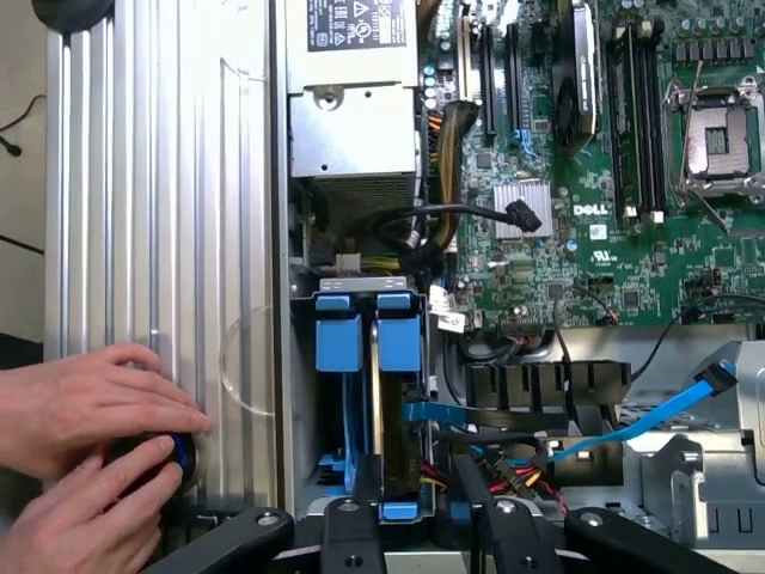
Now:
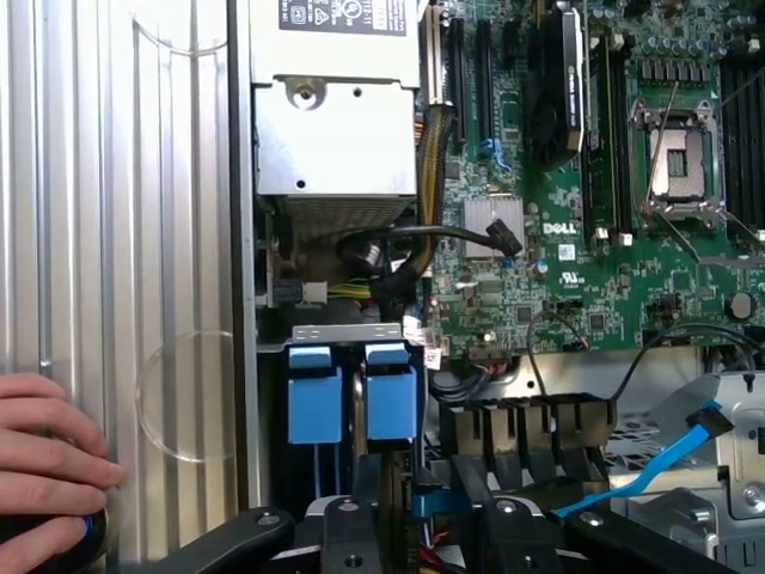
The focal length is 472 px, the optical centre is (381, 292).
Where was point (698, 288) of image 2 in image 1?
[744, 265]
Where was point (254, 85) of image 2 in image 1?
[289, 95]
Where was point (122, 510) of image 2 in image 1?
[209, 451]
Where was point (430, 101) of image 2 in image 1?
[461, 100]
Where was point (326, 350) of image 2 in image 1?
[346, 298]
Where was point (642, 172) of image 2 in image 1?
[678, 152]
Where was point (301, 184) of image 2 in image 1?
[325, 168]
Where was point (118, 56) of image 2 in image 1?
[209, 86]
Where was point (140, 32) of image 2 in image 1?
[225, 66]
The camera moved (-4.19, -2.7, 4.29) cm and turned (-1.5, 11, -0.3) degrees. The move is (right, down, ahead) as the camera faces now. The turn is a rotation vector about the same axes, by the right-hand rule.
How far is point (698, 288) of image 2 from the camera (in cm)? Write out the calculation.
Match in image 1: (744, 265)
Lens distortion: small
Without the rotation = (744, 265) rotated by (1.5, -11, 0.3) degrees = (618, 258)
Parallax in x = 618 - 698 = -80 px
Pixels from centre = 618 - 381 = 237 px
Depth = (focal length × move right - pixels from centre × move ahead) / parallax = (472 × (-4.19) - 237 × 4.29) / (-80) = (-1977.68 - 1016.73) / (-80) = -2994.41 / (-80) = 37.4 cm
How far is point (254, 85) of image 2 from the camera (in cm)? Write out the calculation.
Match in image 1: (289, 95)
Lens distortion: small
Without the rotation = (289, 95) rotated by (1.5, -11, 0.3) degrees = (189, 67)
Parallax in x = 189 - 254 = -65 px
Pixels from centre = 189 - 381 = -192 px
Depth = (focal length × move right - pixels from centre × move ahead) / parallax = (472 × (-4.19) - (-192) × 4.29) / (-65) = (-1977.68 - (-823.68)) / (-65) = -1154 / (-65) = 17.8 cm
